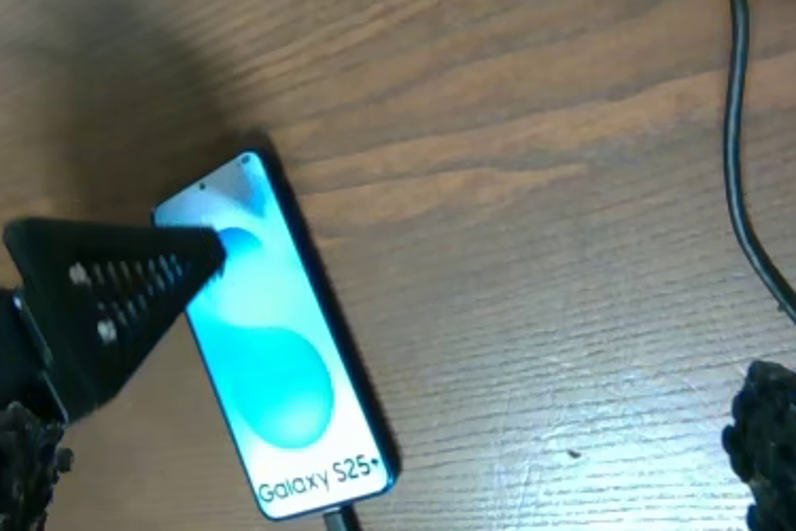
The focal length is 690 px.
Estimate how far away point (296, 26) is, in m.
0.302
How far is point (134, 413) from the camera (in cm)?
35.5
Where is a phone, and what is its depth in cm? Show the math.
Location: (272, 338)
Opposite edges: (210, 173), (337, 506)
Size in the image = sqrt((337 - 210)**2 + (506 - 173)**2) = 356 px
Real size ~ 15.6 cm
Distance = focal length * real size / size in the image = 690 * 15.6 / 356 = 30.2 cm
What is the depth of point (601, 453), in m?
0.249
